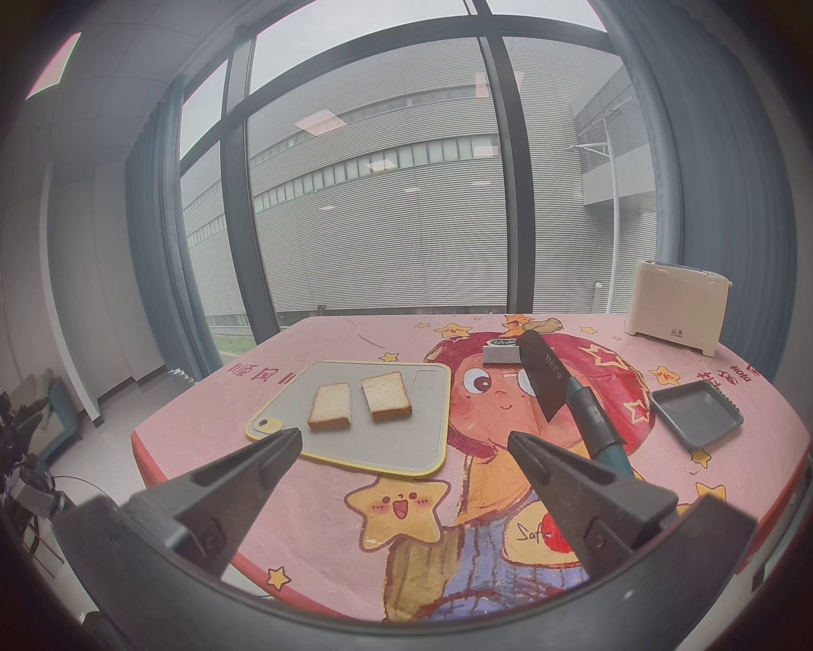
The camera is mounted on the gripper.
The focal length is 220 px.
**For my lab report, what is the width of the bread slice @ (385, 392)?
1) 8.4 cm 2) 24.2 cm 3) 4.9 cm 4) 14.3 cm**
3

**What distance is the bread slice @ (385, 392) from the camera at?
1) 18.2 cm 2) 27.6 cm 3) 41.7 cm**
2

